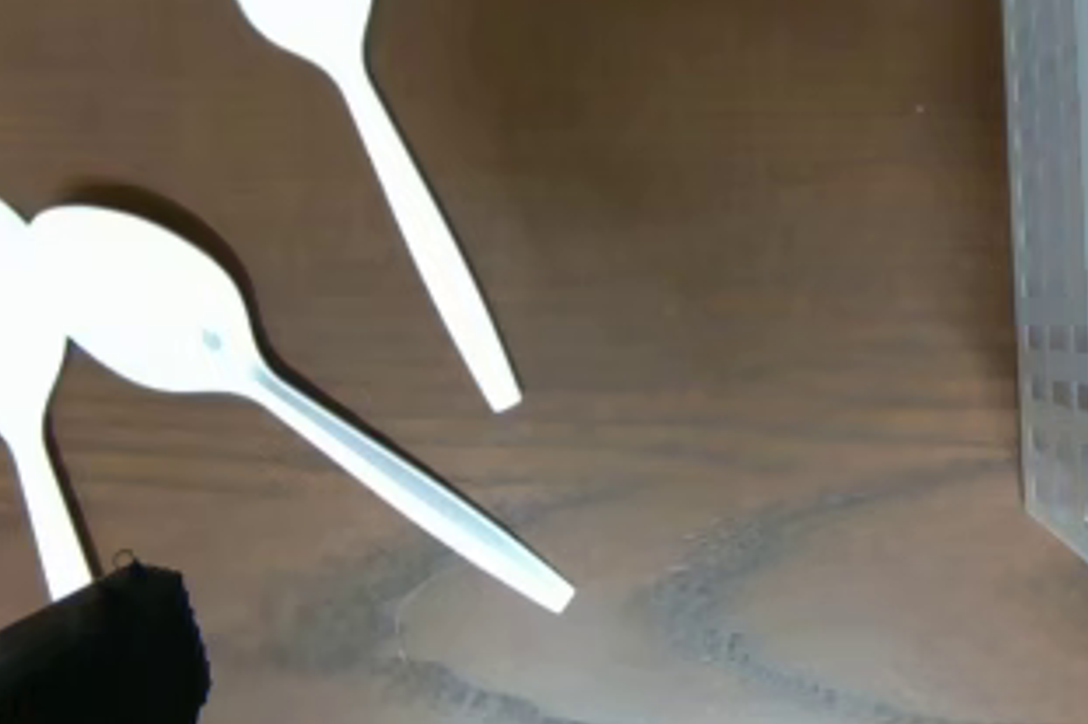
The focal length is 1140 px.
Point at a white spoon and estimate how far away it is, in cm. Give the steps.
Pixel: (152, 302)
Opposite edges: (33, 228), (568, 585)
Size in pixels = sqrt((568 - 33)^2 + (585 - 228)^2) = 643 px
Actual size: about 17.1 cm
Distance = focal length * actual size / size in pixels = 1140 * 17.1 / 643 = 30.3 cm
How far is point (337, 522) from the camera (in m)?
0.30
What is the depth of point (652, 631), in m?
0.30
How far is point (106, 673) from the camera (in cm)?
8.2
